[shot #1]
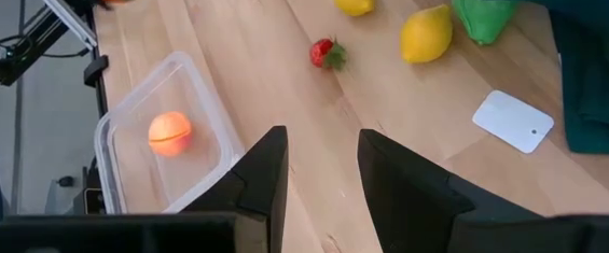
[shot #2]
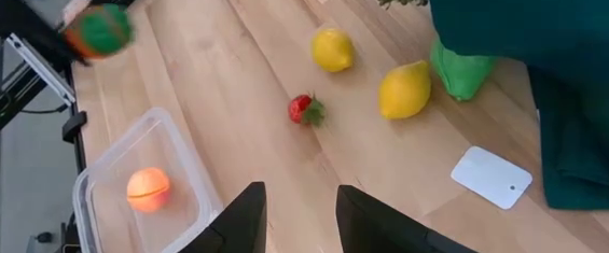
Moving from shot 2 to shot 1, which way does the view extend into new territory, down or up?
Down.

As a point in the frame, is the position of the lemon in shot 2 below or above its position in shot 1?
Below.

